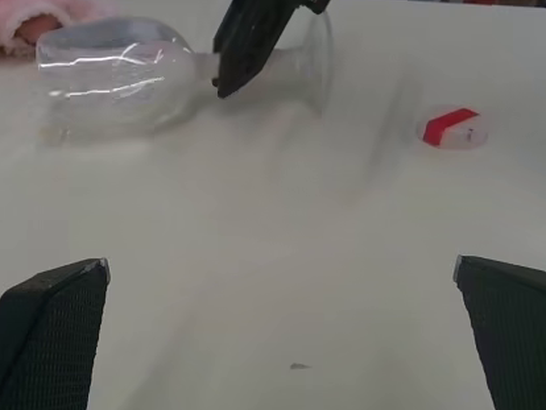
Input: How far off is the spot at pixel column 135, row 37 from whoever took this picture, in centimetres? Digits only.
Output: 32.3
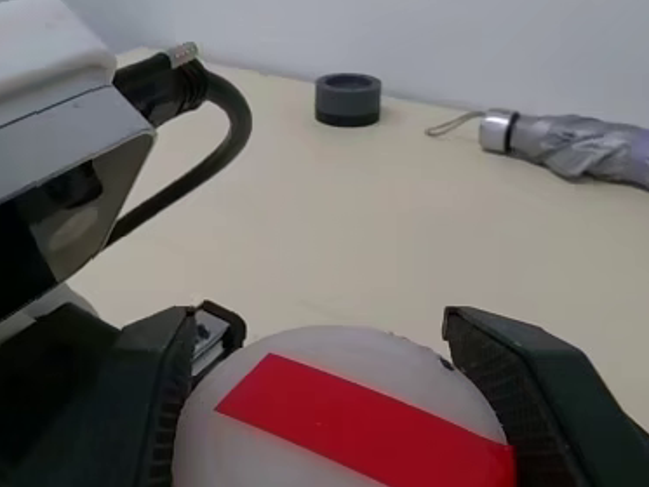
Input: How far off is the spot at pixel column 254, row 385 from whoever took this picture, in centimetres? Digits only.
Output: 8.6
